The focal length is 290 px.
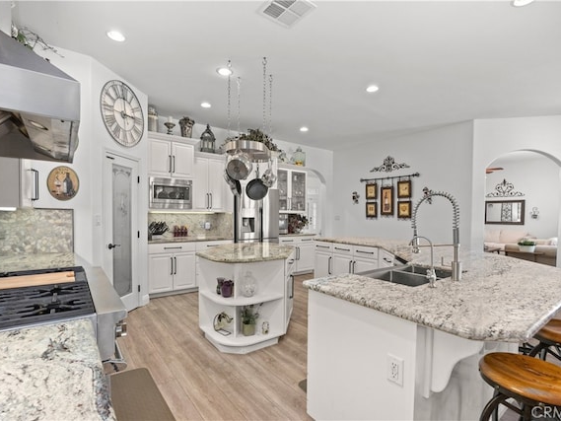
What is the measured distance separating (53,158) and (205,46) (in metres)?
1.75

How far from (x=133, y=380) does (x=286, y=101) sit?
3742mm

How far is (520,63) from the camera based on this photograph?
3098 millimetres

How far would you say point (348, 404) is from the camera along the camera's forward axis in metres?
1.60

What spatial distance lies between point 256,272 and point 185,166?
2.48 m

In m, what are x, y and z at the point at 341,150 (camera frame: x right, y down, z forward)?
(1.47, -1.46, 7.11)

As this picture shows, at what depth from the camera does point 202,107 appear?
4.36 meters

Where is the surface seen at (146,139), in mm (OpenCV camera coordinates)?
(-1832, -968, 3911)

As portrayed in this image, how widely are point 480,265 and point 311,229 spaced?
18.3 feet

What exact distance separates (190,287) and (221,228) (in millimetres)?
1247

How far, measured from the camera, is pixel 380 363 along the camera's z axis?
57.1 inches

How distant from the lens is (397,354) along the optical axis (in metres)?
1.37

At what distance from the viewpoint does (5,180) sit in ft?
6.22

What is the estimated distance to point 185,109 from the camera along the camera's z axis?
4.45m

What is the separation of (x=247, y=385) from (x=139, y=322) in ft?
5.82

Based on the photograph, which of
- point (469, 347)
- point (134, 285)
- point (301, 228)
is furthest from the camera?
point (301, 228)

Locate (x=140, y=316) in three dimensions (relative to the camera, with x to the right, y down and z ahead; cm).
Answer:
(-171, 130, 350)

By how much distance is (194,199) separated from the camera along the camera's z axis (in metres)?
4.78

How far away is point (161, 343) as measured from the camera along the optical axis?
281 cm

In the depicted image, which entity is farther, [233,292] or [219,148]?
[219,148]

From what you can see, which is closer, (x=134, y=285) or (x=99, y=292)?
(x=99, y=292)

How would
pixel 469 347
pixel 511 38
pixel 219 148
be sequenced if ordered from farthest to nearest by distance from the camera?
1. pixel 219 148
2. pixel 511 38
3. pixel 469 347

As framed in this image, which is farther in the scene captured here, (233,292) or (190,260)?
(190,260)
